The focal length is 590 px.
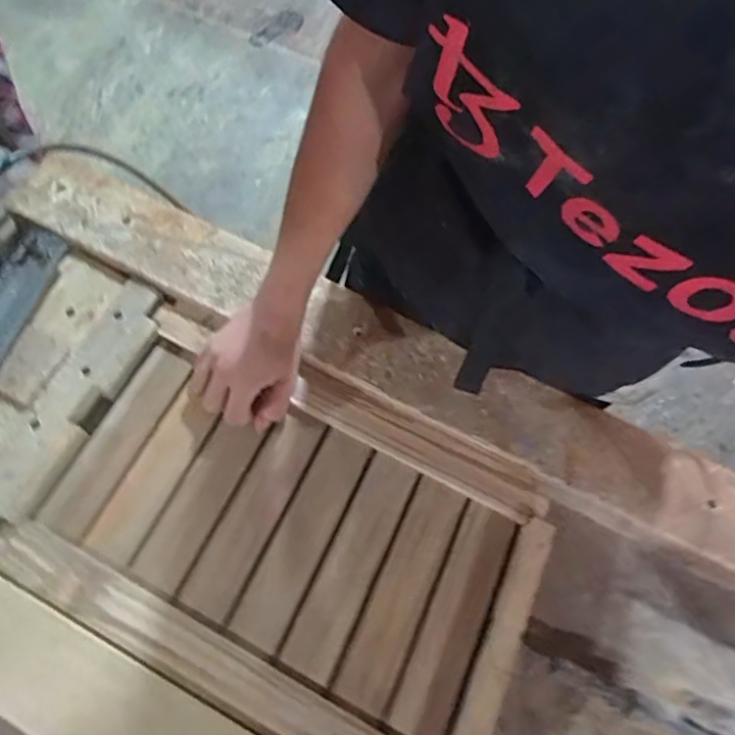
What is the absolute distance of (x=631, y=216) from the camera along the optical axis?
275 millimetres

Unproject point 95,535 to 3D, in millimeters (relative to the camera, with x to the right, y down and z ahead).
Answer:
(-255, 155, 537)

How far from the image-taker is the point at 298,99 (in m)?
1.796

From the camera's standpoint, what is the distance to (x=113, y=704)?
471mm

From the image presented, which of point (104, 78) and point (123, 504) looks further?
point (104, 78)

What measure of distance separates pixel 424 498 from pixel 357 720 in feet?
0.639

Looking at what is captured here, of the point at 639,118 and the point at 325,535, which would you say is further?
the point at 325,535

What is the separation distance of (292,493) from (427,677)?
19.6 centimetres

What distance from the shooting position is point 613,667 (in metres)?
0.589

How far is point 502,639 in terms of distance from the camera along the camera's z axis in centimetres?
54.5

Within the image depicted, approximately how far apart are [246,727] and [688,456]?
0.481 metres

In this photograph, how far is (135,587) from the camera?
525mm

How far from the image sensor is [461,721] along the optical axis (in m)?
0.521

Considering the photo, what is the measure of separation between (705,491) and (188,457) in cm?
50.5

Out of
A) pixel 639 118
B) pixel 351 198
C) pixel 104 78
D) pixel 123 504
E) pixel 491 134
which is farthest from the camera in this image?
pixel 104 78

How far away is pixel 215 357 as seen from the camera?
0.553m

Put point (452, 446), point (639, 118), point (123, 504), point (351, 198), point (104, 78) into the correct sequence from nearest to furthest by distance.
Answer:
point (639, 118), point (351, 198), point (123, 504), point (452, 446), point (104, 78)

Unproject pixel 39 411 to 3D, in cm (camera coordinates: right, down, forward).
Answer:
(-32.4, 4.3, 55.3)

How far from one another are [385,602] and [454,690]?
0.089m

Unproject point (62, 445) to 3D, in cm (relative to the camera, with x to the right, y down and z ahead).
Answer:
(-29.8, 7.5, 55.2)

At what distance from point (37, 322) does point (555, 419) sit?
0.549 m

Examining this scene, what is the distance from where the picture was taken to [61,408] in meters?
0.558

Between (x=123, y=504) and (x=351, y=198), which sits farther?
(x=123, y=504)
